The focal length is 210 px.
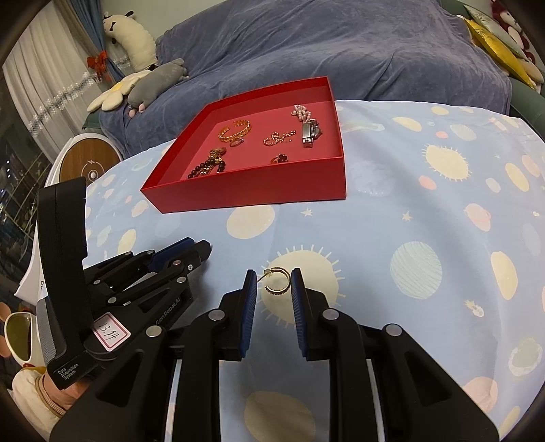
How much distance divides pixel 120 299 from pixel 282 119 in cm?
32.8

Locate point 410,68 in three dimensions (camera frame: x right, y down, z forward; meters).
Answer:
(0.510, -0.562, 0.489)

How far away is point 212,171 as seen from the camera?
0.931ft

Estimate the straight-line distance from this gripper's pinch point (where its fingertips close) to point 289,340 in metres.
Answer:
0.05

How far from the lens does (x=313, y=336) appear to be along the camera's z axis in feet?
0.23

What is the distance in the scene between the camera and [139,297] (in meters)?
0.11

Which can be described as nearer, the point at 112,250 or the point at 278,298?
the point at 278,298

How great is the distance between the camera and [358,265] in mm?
150

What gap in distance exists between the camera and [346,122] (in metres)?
0.26

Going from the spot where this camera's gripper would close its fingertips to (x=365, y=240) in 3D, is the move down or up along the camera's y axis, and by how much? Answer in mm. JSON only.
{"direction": "up", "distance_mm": 20}

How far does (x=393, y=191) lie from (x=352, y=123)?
0.437 feet

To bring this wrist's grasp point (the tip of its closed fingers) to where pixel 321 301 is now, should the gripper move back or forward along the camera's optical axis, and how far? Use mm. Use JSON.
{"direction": "back", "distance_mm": 36}

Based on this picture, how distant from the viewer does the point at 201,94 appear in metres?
0.76

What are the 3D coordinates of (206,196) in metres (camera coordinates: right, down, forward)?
(-0.072, -0.026, 0.218)

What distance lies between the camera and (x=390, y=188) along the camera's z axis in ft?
0.59

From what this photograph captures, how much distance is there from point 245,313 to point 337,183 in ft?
0.44

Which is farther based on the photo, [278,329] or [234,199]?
[234,199]

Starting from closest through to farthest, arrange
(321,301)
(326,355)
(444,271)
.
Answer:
(326,355), (321,301), (444,271)

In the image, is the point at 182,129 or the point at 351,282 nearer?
the point at 351,282

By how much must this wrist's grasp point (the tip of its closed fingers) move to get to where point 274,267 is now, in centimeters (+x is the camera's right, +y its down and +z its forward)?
(0.0, 0.2, 4.2)

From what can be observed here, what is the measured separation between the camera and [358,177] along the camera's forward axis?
7.90 inches

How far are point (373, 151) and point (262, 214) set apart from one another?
148 millimetres

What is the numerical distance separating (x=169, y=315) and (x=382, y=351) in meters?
0.11

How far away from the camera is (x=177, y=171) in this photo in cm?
29.5

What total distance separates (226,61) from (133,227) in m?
1.13

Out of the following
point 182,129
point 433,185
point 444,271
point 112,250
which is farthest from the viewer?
point 182,129

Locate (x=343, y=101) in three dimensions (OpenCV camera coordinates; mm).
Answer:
(123, -208, 308)
